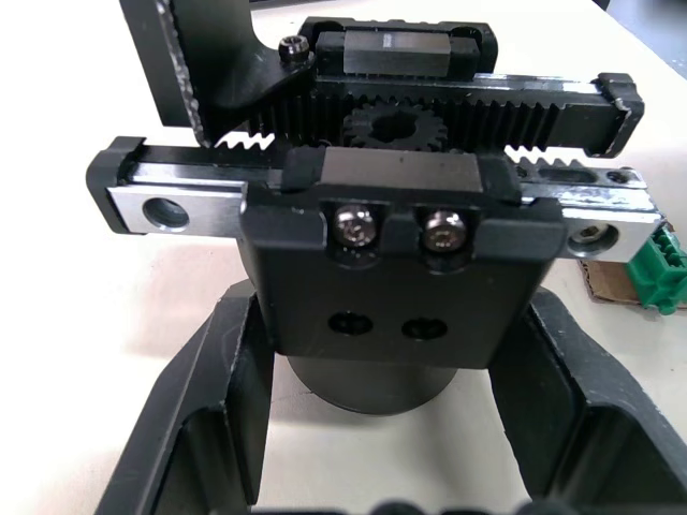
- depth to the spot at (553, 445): 6.3 cm
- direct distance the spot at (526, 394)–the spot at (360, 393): 3.3 cm
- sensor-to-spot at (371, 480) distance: 8.9 cm
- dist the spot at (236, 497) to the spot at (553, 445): 4.9 cm
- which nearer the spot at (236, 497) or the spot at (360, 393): the spot at (236, 497)
